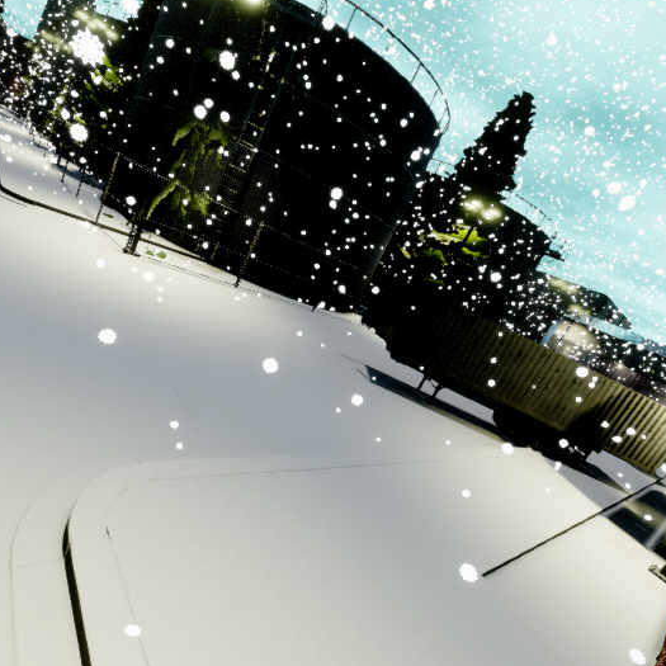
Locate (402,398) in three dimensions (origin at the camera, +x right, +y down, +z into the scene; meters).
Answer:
(2.43, 2.36, 14.47)

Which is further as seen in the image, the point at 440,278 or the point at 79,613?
the point at 440,278

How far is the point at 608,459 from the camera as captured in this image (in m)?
20.6

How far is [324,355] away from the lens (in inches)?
588

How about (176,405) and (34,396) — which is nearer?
(34,396)

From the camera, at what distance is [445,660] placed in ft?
14.3

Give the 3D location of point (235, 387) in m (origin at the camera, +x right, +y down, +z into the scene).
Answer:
(-2.19, 1.23, 8.88)

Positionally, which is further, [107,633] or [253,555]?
[253,555]

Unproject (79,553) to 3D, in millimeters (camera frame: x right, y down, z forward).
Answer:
(-2281, 1983, 3452)

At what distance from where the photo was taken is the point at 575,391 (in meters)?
14.8

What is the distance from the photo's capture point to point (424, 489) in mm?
8013

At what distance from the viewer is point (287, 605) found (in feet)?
13.2

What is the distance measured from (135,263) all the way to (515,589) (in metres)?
14.3

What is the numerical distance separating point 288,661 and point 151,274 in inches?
171

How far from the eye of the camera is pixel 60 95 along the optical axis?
151ft

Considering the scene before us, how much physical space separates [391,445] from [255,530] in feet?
18.8

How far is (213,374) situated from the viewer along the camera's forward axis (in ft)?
29.4

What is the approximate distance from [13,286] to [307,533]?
811 cm

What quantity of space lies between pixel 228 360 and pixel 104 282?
4.55 meters

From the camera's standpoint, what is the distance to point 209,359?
31.7ft

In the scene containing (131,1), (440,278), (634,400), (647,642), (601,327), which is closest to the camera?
(131,1)

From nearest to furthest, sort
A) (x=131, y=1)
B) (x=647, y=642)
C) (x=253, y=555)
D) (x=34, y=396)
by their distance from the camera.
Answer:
(x=131, y=1), (x=253, y=555), (x=34, y=396), (x=647, y=642)

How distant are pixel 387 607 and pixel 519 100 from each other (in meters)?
33.0
